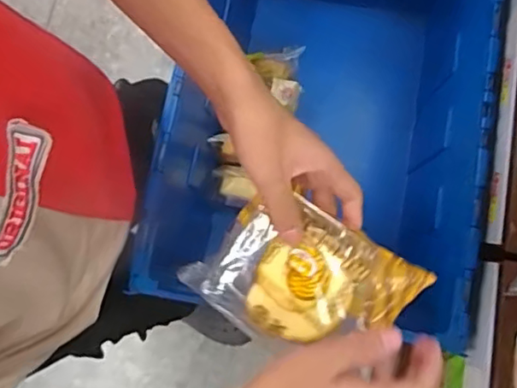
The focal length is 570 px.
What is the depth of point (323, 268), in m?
0.43
